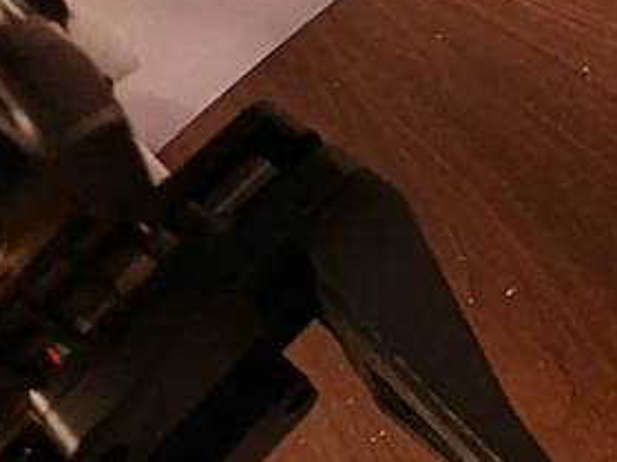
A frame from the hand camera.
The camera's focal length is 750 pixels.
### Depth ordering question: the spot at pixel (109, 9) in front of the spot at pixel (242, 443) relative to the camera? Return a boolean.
False

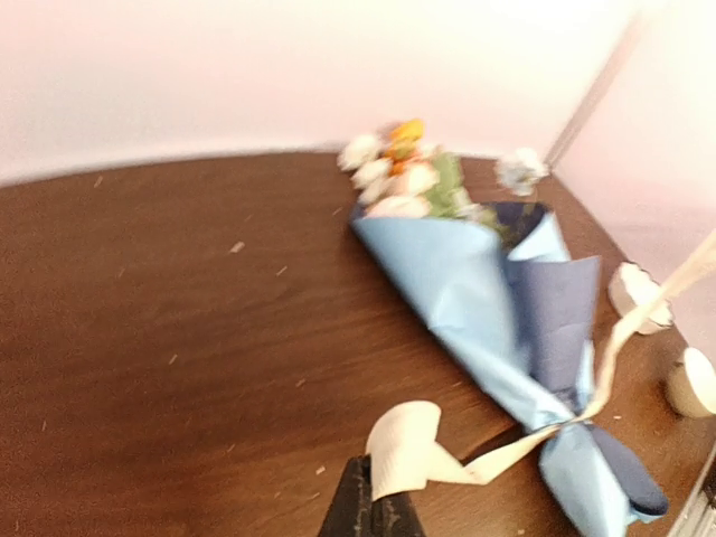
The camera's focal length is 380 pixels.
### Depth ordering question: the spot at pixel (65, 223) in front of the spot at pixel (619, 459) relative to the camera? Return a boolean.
False

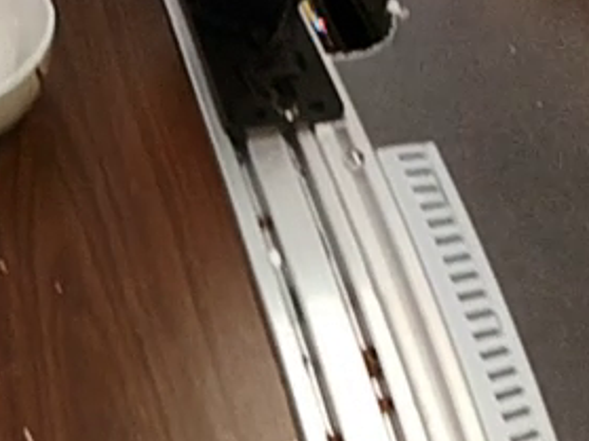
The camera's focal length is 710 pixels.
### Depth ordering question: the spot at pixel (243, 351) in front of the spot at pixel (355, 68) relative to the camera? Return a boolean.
True

